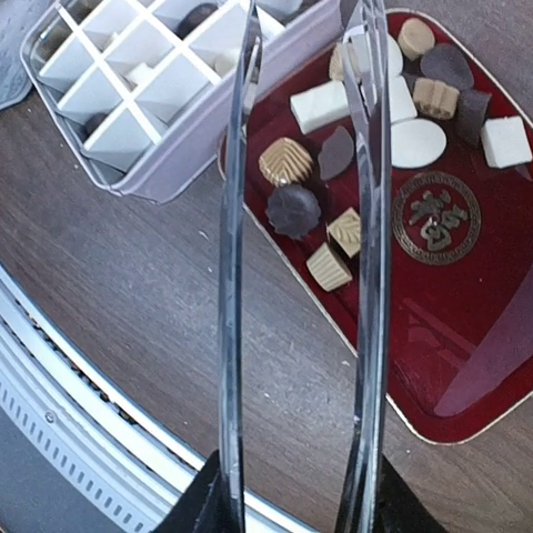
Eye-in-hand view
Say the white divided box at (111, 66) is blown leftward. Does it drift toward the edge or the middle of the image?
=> The edge
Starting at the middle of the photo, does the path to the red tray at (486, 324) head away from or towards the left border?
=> Away from
